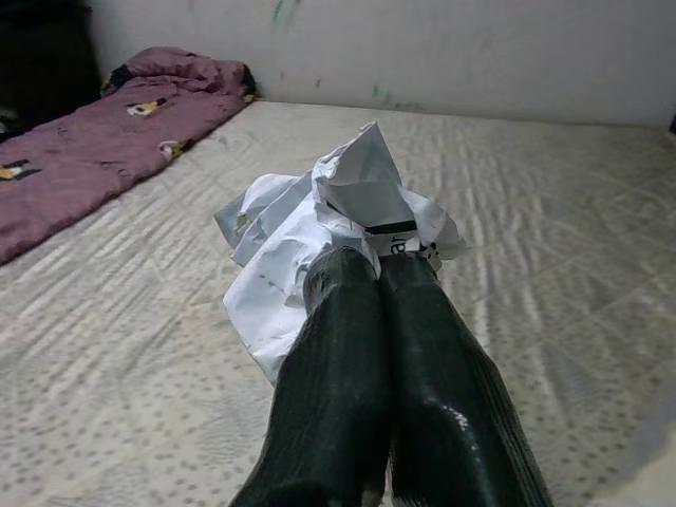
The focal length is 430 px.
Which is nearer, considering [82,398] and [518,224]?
[82,398]

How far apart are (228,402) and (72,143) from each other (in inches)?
34.90

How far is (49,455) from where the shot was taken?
1.414 feet

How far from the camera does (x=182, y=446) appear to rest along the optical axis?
439 mm

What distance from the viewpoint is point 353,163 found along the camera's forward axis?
102 mm

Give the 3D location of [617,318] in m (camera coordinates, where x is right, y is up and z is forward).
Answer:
(0.394, -0.095, 0.605)

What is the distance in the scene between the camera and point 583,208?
85.9 centimetres

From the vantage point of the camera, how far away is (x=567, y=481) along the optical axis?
41.6 cm

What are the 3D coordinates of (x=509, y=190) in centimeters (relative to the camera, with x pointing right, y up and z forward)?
(36.5, 12.9, 91.3)

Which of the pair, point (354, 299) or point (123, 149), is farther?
point (123, 149)

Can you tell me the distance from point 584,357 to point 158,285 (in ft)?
1.964

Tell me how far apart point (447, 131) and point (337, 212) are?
1.197 meters

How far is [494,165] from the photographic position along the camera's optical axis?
1.020m

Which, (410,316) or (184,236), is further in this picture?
(184,236)

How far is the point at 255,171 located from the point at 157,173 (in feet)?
0.716

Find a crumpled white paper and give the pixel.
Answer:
(317, 227)

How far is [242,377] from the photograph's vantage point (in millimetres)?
509

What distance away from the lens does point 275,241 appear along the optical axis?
0.114 m
